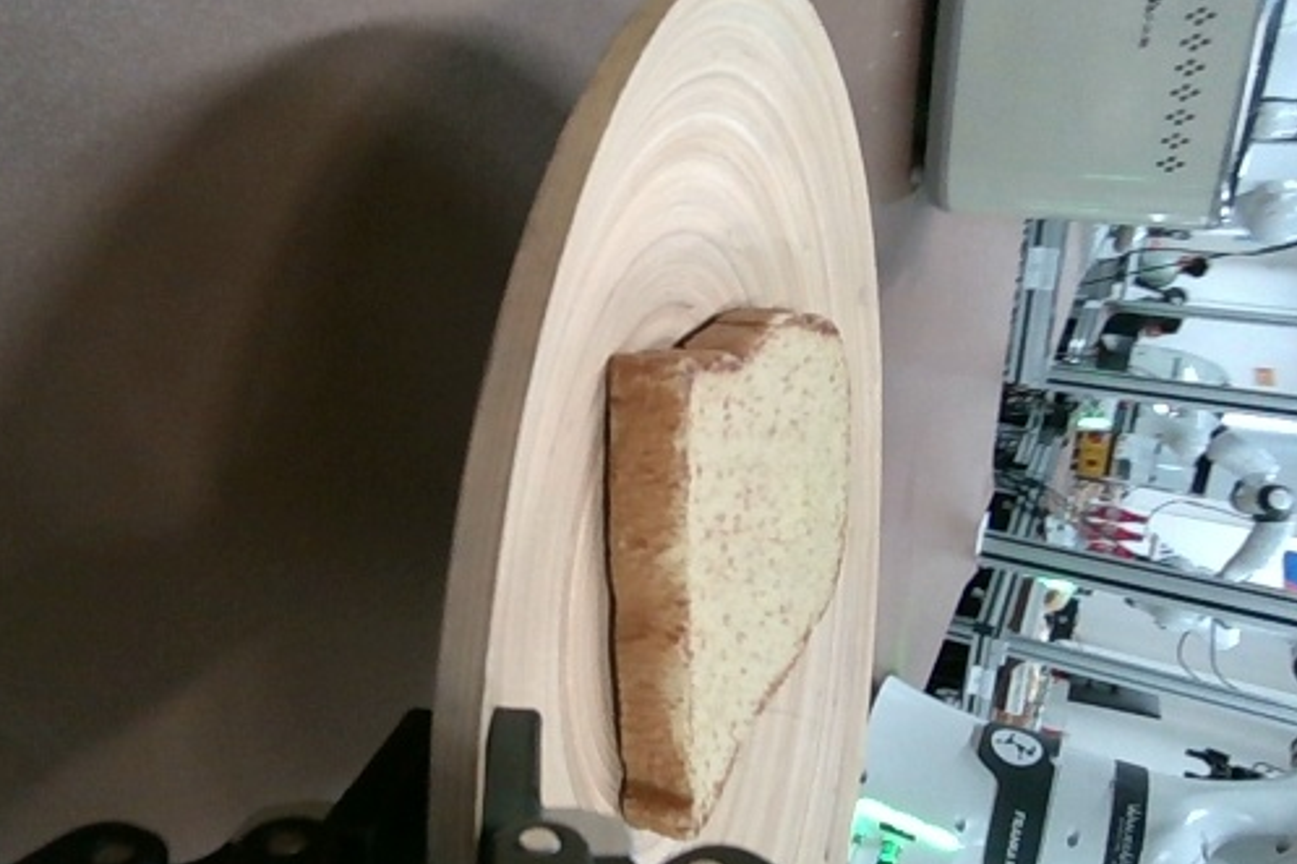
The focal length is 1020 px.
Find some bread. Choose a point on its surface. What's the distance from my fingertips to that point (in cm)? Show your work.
Where the fingertips would meet: at (458, 806), depth ≈ 16.4 cm
Bread: at (726, 424), depth ≈ 23.5 cm
Ahead = object depth - fingertip depth = 23.5 - 16.4 = 7.1 cm
Right of the fingertips ≈ 5.8 cm
Down from the fingertips ≈ -6.2 cm
Straight-line distance = sqrt(ahead^2 + right^2 + down^2) = sqrt(7.1^2 + 5.8^2 + (-6.2)^2) = 11.1 cm
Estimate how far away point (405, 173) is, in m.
0.23
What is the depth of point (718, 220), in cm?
25.5
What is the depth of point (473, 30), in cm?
23.8
